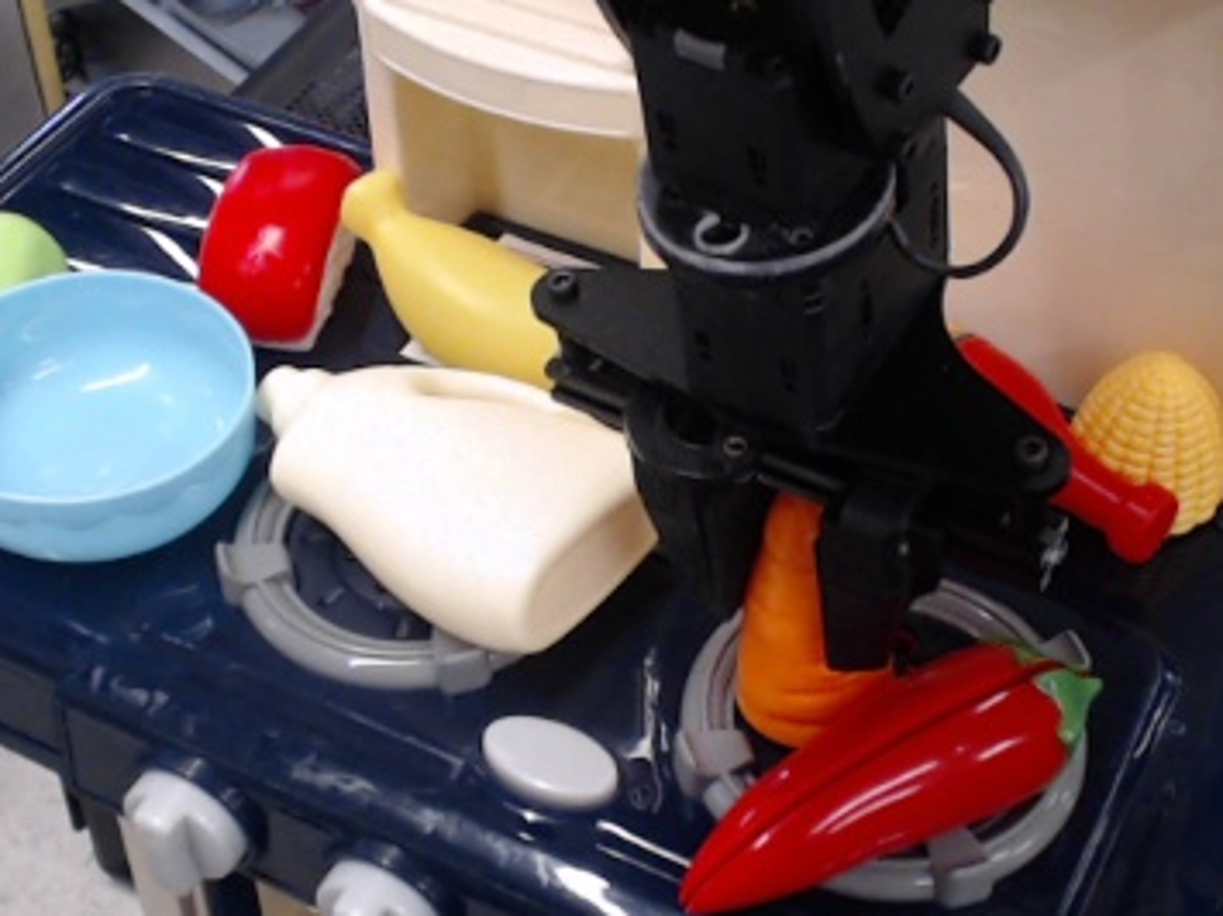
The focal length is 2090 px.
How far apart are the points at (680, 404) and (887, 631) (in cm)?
5.5
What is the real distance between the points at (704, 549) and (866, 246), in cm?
9.0
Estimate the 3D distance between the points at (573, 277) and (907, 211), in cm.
6.7
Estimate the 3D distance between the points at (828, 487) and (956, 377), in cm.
3.1
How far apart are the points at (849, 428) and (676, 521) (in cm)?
4.8
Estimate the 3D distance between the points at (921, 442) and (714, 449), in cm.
4.7
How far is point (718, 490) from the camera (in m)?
0.384
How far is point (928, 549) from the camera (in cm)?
36.3
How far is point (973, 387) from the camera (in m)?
0.349
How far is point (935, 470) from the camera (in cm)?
33.9
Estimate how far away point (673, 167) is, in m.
0.315
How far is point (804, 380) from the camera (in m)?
0.335
